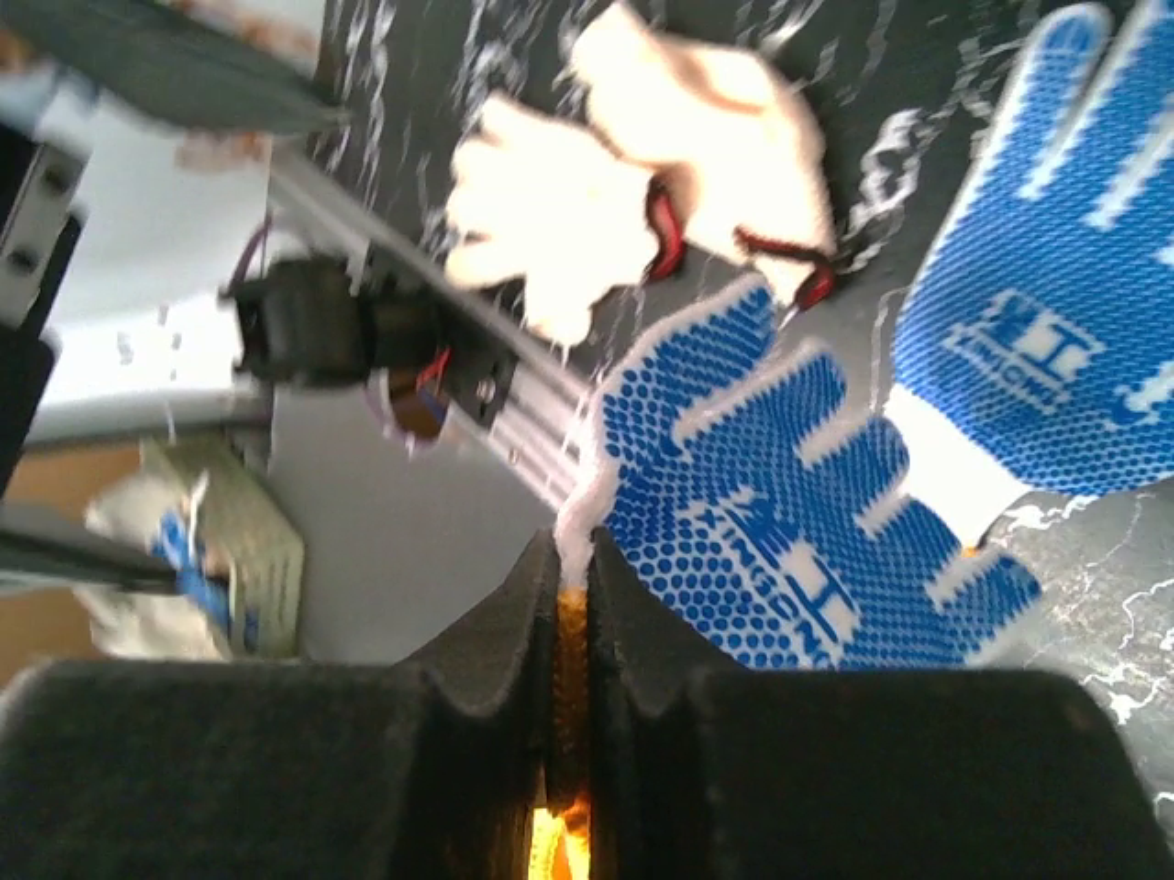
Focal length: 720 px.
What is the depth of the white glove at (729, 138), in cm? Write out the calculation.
True span: about 7.6 cm
Edges: (670, 189), (792, 87)
Span in the image = sqrt((792 - 670)^2 + (189 - 87)^2) = 159 px
Distance from the camera = focal length * true span / span in the image = 720 * 7.6 / 159 = 34.4 cm
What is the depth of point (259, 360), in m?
0.451
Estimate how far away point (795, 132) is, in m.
0.318
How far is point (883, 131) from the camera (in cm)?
31.4
